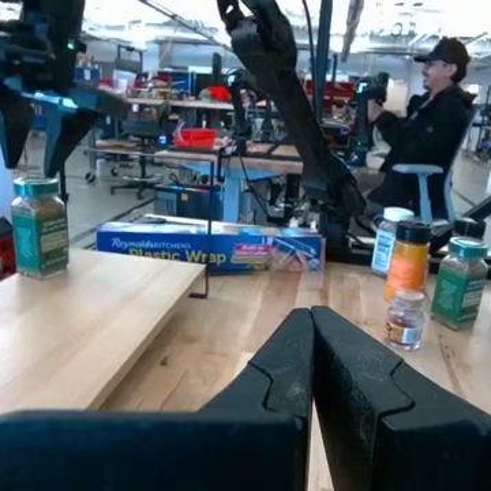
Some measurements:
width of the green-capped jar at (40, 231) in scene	5.6 centimeters
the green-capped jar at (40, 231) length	11.0 centimeters
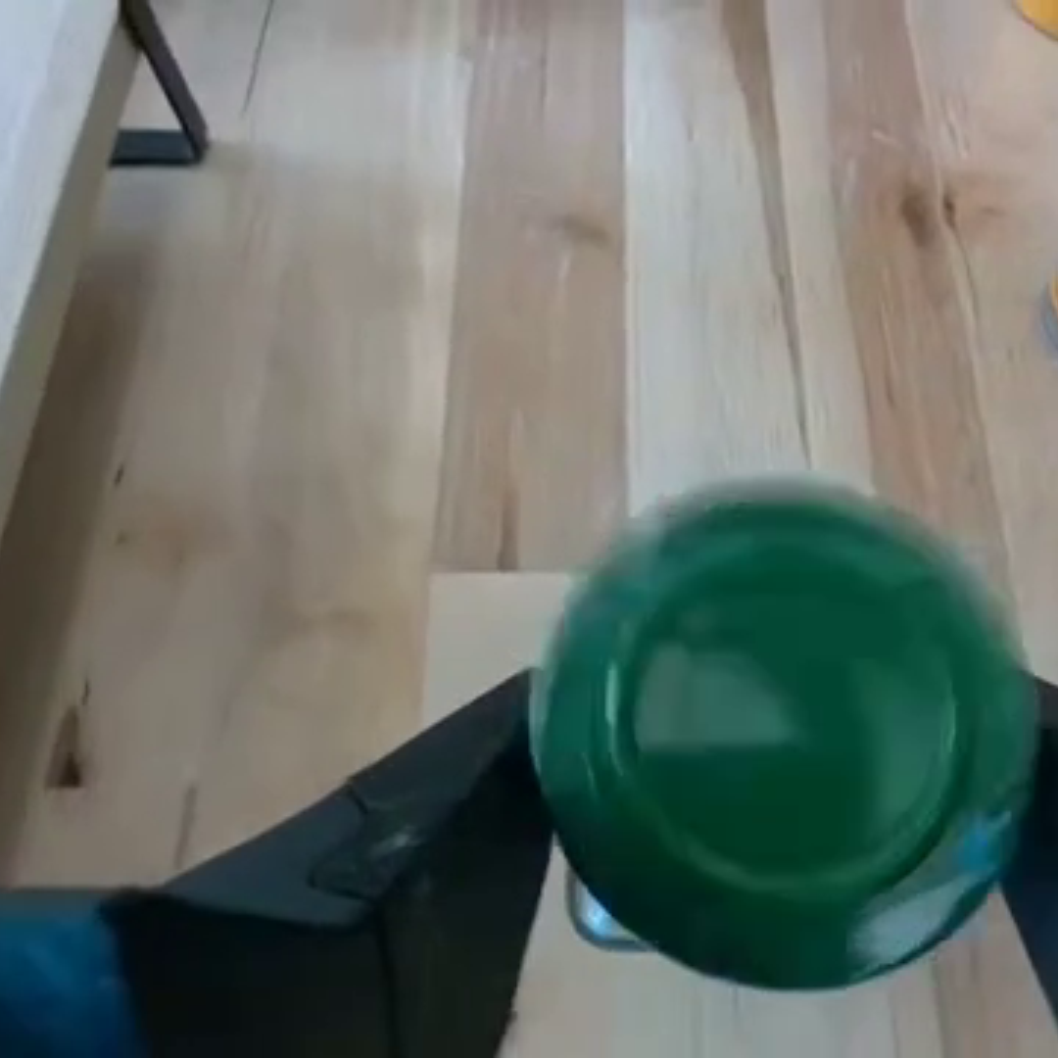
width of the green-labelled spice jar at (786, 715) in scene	4.3 centimeters
